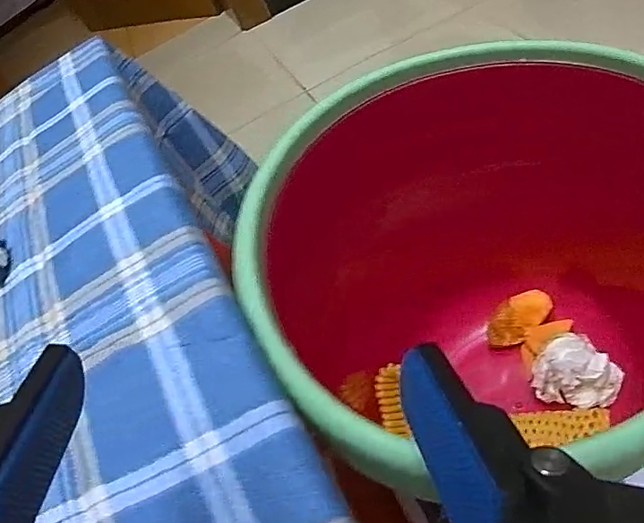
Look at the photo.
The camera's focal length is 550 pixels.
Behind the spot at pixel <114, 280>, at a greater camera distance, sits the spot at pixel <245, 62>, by 49.0 in.
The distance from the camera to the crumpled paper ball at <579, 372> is 14.1 in.
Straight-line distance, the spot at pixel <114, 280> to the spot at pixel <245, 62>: 54.2 in.
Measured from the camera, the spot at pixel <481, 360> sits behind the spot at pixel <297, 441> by 10.7 in.
